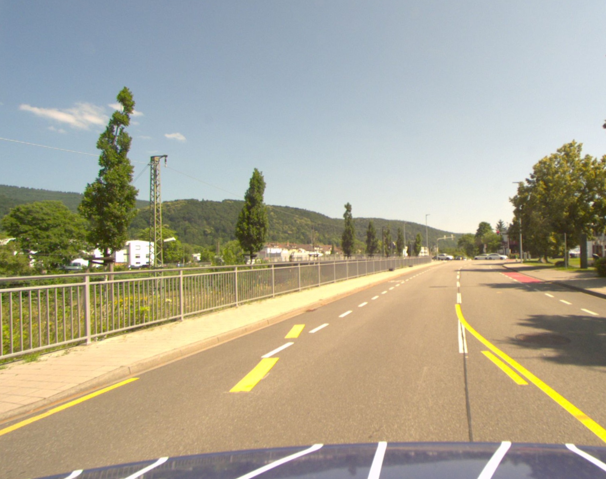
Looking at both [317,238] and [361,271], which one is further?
[361,271]

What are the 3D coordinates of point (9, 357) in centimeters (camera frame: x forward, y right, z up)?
(710, -462, -197)

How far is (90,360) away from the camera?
23.0 feet

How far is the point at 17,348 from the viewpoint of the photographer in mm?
7048

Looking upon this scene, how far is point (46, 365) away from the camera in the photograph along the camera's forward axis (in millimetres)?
6957

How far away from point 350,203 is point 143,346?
2398cm

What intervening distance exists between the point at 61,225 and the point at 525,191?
92344 millimetres

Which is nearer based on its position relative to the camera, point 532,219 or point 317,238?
point 317,238

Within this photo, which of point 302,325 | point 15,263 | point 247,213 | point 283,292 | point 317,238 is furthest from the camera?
point 15,263

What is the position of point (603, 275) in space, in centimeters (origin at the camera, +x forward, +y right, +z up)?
(1649, 1611, -186)

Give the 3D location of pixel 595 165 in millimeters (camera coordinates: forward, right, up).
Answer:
(26066, 24206, 6247)

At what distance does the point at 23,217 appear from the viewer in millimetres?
89495

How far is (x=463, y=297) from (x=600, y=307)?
183 inches

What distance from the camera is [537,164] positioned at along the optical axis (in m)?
29.7

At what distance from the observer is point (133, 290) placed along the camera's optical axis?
867 centimetres

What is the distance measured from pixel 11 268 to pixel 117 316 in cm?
8589

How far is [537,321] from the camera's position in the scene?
7895 millimetres

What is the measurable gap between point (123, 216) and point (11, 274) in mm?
83704

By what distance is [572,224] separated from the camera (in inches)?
1058

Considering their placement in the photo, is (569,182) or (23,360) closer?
(23,360)

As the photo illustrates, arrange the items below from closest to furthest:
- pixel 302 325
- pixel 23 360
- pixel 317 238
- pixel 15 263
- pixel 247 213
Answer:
pixel 23 360
pixel 302 325
pixel 247 213
pixel 317 238
pixel 15 263

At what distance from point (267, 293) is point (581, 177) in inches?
1037

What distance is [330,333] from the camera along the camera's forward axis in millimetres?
8159
